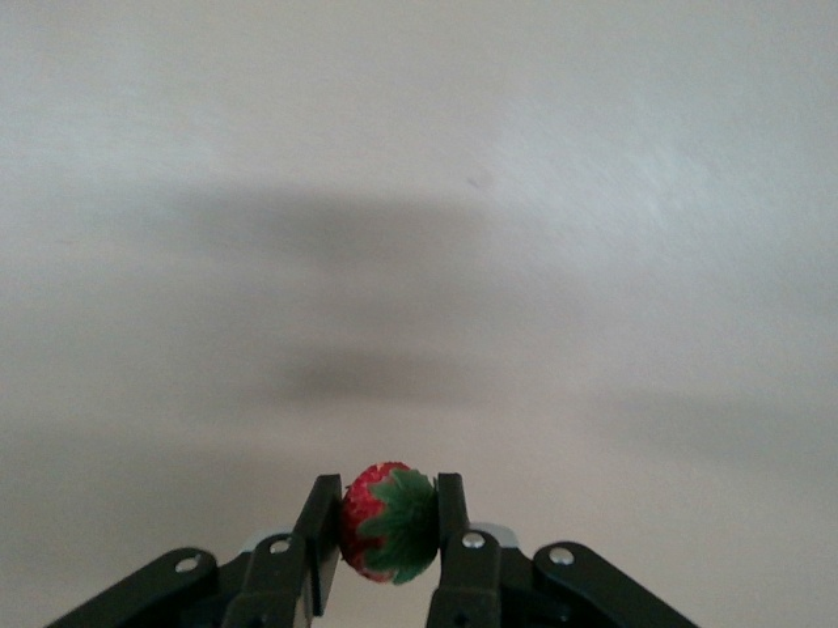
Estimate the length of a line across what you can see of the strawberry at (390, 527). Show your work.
Actual span ≈ 3.3 cm
Edges: (390, 462), (390, 582)
Apparent span = 582 - 462 = 120 px
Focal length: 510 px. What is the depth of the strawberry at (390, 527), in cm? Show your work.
Distance = focal length · actual span / apparent span = 510 · 3.3 / 120 = 14.0 cm
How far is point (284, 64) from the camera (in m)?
0.264
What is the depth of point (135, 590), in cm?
10.0
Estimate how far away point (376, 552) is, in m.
0.138
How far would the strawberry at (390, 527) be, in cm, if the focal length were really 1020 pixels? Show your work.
Distance = focal length · actual span / apparent span = 1020 · 3.3 / 120 = 28.1 cm
